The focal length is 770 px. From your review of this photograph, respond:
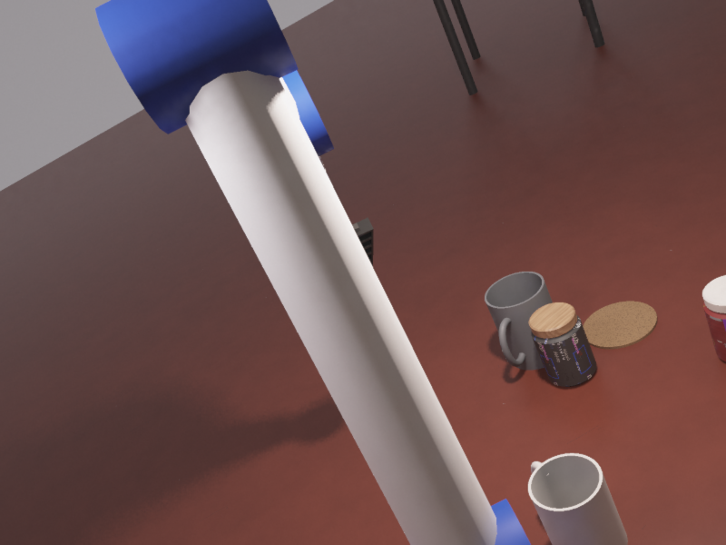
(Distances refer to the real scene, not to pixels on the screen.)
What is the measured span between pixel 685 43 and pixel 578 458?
1.487m

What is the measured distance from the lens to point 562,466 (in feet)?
2.677

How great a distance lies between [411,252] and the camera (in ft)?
5.217

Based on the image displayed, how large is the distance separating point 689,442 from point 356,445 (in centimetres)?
46.0

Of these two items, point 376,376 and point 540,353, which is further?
point 540,353

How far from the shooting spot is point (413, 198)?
72.14 inches

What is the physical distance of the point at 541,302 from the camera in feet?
3.486

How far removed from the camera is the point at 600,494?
75.5cm

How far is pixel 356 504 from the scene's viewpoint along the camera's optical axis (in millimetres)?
1024

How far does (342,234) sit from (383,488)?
205 mm

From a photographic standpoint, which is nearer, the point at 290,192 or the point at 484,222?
the point at 290,192

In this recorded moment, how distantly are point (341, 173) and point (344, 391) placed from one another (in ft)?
5.540

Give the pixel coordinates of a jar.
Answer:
[562, 344]

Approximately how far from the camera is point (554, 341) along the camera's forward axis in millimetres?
1002

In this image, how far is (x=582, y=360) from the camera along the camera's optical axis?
1017 mm

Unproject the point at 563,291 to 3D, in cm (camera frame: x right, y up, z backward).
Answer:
(32.1, -3.0, -124.0)

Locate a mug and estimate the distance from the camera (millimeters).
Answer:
(517, 315), 1060 millimeters

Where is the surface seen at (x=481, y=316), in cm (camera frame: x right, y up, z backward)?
(19.6, -7.3, -127.9)

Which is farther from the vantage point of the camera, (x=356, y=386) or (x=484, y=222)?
(x=484, y=222)

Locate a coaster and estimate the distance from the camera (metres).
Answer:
(620, 324), 1.101 metres
